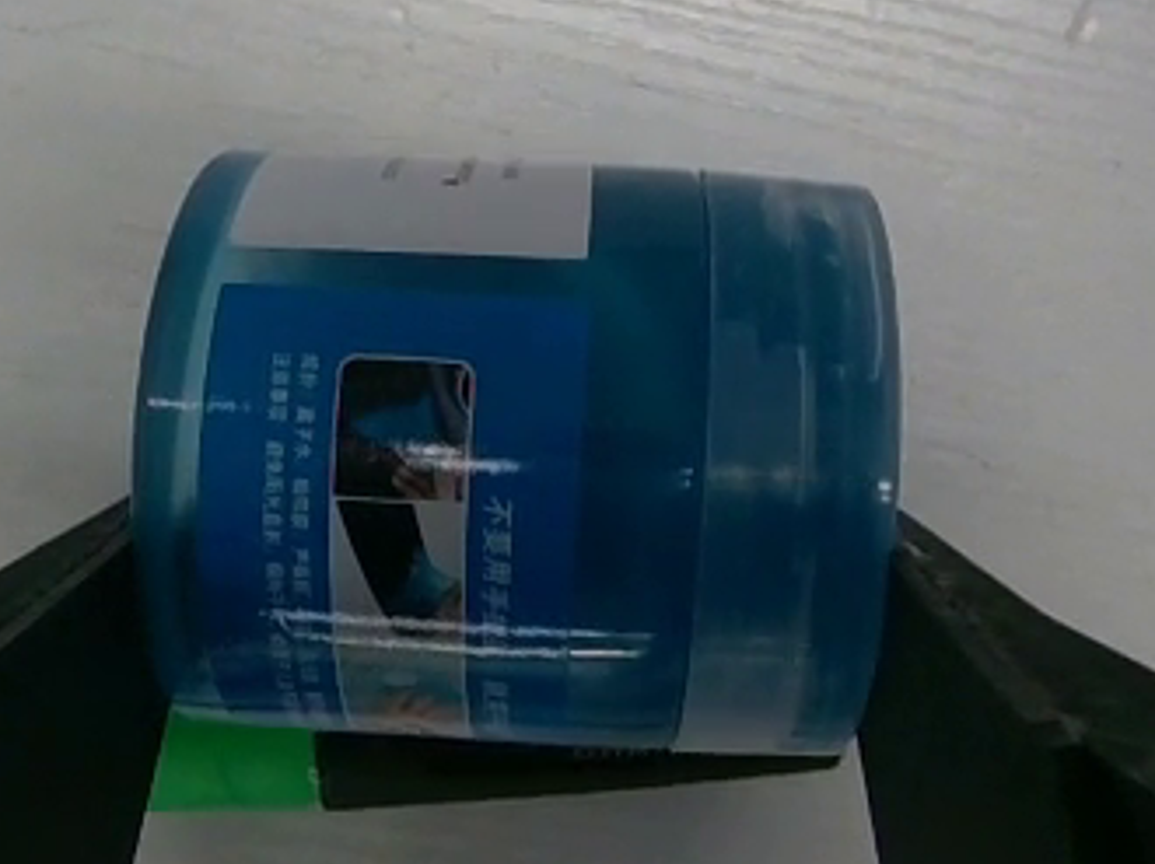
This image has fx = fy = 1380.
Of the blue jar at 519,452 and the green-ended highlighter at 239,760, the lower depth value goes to the blue jar.
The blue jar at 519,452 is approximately 74 mm in width.
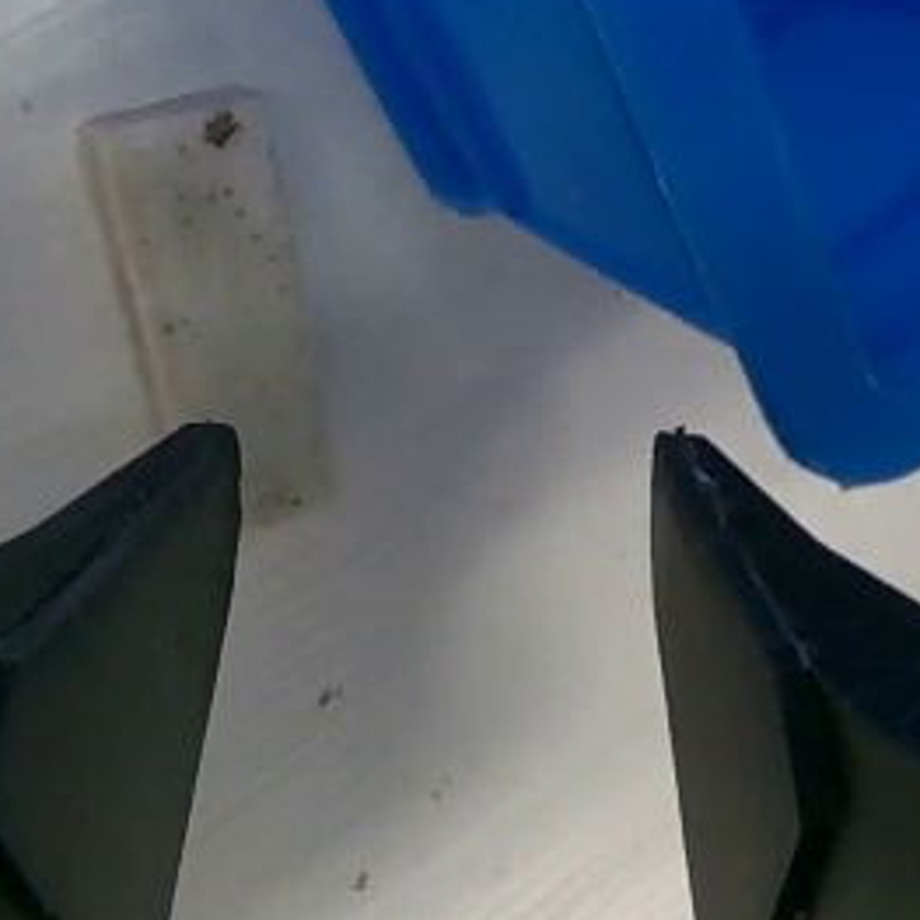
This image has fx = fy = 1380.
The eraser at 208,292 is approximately 21 mm in width.
